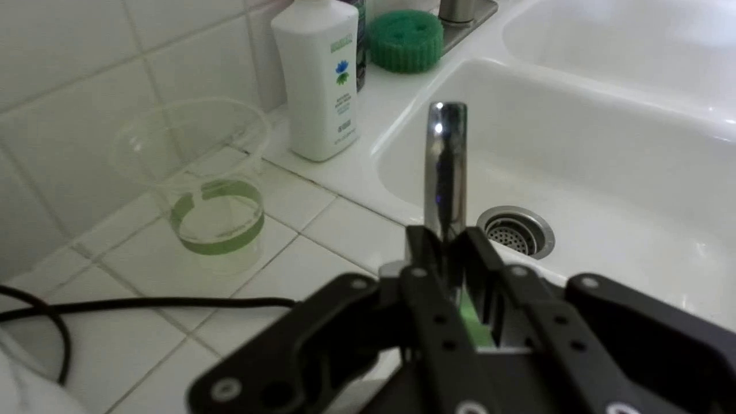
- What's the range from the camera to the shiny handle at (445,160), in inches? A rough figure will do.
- The camera is 6 in from the shiny handle at (445,160).
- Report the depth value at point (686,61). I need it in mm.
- 835 mm or so.
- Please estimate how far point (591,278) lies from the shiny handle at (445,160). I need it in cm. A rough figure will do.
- Roughly 7 cm in a straight line.
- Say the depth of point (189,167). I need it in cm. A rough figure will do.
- 41 cm.
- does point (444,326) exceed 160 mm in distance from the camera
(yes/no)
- No.
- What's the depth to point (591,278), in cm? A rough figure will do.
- I'd estimate 12 cm.
